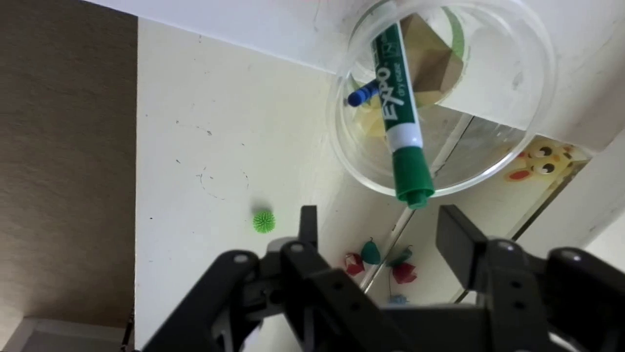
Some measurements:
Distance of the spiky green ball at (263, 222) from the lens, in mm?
612
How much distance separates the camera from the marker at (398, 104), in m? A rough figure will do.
0.19
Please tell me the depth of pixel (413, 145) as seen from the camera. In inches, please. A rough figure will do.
7
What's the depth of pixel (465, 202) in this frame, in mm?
592
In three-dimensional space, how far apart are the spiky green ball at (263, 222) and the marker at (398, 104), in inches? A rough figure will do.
18
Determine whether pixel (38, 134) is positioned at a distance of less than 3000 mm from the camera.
yes
